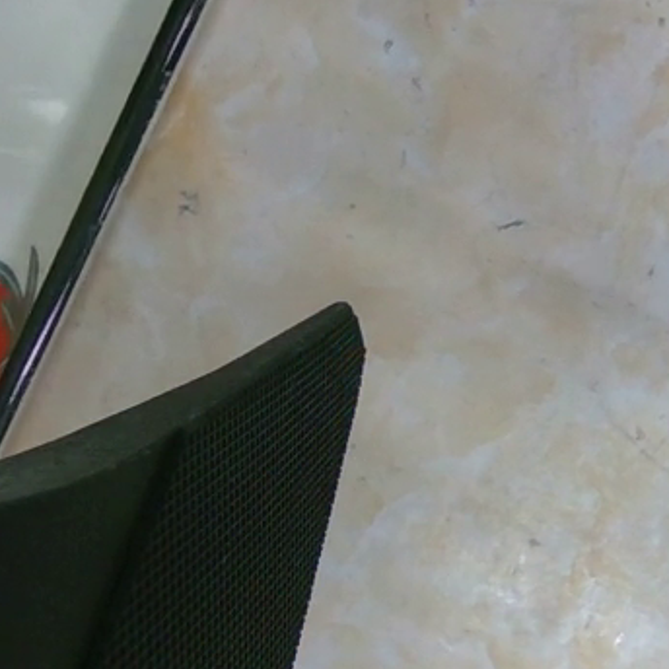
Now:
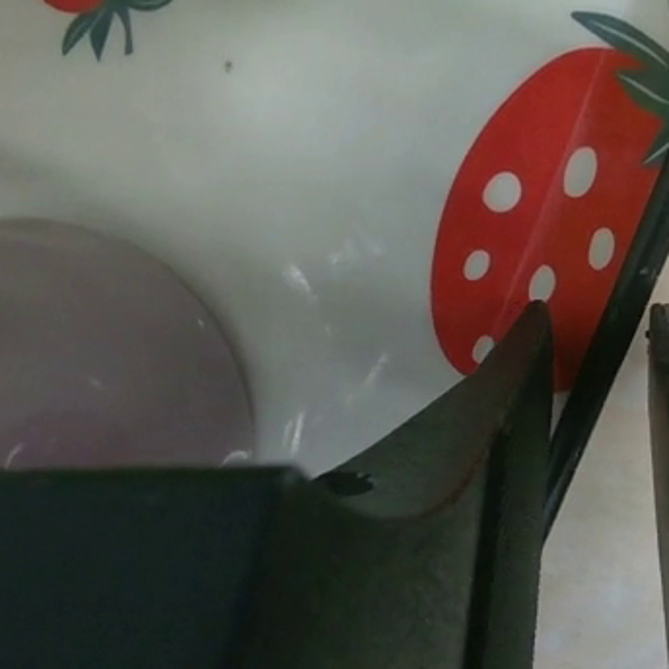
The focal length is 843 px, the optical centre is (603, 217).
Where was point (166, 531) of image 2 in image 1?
on the gripper
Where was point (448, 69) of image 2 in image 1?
out of view
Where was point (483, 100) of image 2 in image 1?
out of view
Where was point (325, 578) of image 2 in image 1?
on the gripper
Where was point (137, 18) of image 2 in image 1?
out of view
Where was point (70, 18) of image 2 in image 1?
out of view
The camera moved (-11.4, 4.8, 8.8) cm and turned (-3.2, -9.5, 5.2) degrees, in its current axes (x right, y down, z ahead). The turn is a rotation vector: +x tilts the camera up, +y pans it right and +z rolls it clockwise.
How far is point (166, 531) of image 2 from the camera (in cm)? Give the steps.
Same point in image 1: it moves with the camera, so can't triangulate
Depth ≈ 3.2 cm
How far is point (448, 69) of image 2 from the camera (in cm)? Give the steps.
Same point in image 1: out of view, so can't triangulate
Depth ≈ 15.2 cm
